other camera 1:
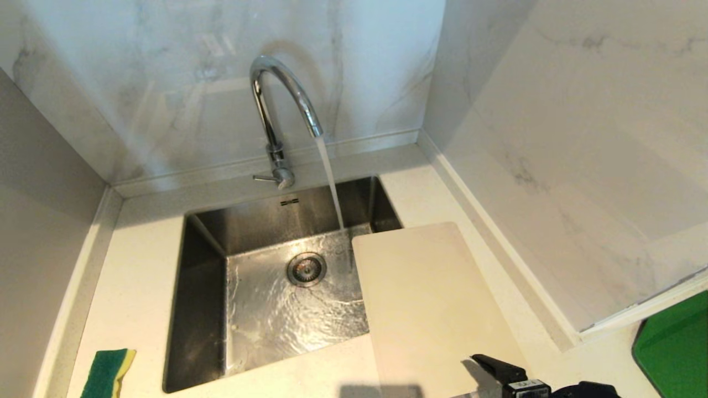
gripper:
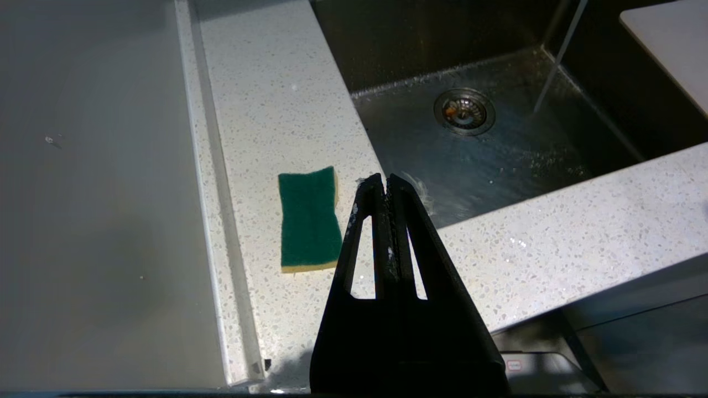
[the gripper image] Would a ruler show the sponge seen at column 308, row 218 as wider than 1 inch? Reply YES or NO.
YES

